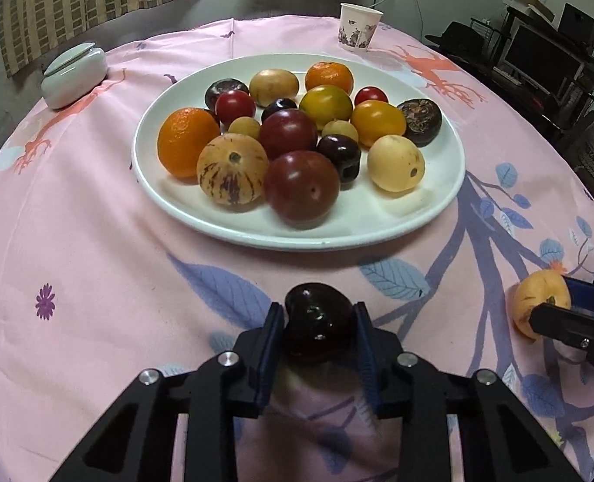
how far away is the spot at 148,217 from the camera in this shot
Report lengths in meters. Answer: 0.16 m or so.
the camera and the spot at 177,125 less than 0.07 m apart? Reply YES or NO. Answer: NO.
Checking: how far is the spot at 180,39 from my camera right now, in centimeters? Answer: It's 40 cm away.
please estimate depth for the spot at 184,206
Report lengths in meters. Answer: 0.14 m.
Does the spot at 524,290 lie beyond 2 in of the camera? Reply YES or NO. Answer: YES.
